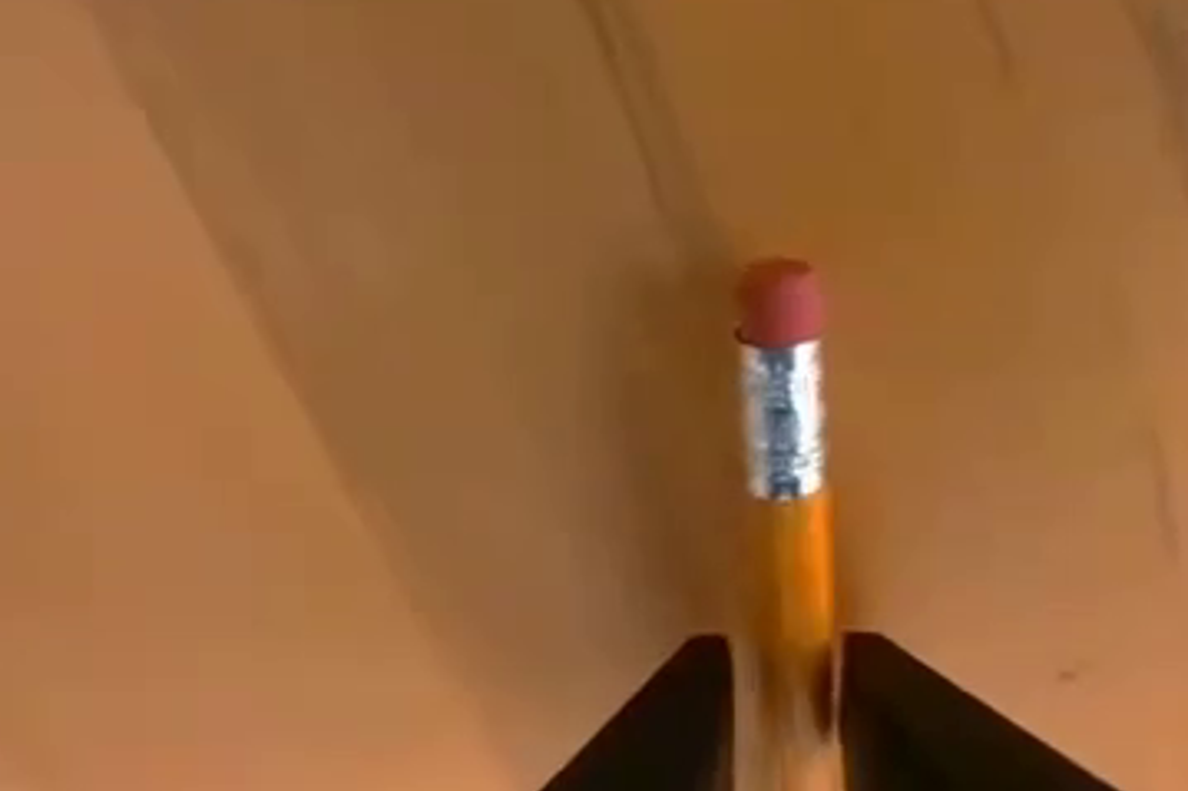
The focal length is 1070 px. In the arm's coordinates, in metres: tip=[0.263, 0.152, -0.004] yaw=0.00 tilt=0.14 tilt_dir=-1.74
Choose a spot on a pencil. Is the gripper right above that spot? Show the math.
Pencil: at (782, 527)
Going straight down, the gripper lands at: (794, 676)
Offset right in the picture ~ -0.002 m
Offset up in the picture ~ 0.018 m
Picture right, in the arm's axes = (cos(yaw), sin(yaw)) = (cos(0.00), sin(0.00)) = (1.000, 0.000)
Picture up, in the arm's axes = (-sin(yaw), cos(yaw)) = (0.000, 1.000)
Move = offset right * picture right + offset up * picture up = -0.002 * (1.000, 0.000) + 0.018 * (0.000, 1.000) = (-0.002, 0.018) m
Goal = tip + move = (0.263, 0.152) + (-0.002, 0.018) = (0.261, 0.170) m
Distance to move = sqrt((-0.002)**2 + 0.018**2) = 0.018 m
Lined up (within 0.02 m)? 0.018 < 0.02, so yes
